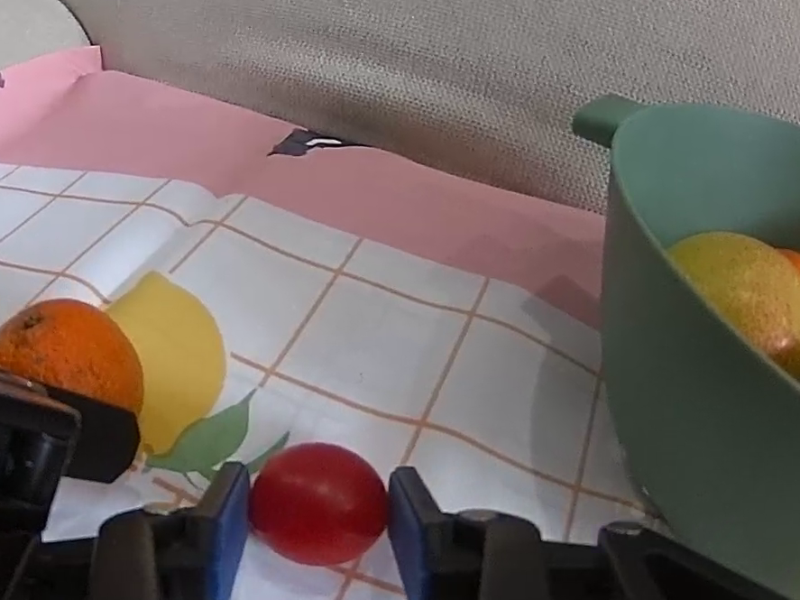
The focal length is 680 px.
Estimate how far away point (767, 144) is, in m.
0.21
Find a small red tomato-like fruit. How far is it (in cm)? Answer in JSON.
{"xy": [318, 503], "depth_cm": 12.9}
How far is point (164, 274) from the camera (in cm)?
22.4
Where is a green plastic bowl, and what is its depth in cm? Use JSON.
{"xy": [747, 493], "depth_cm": 11.8}
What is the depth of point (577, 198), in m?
0.32
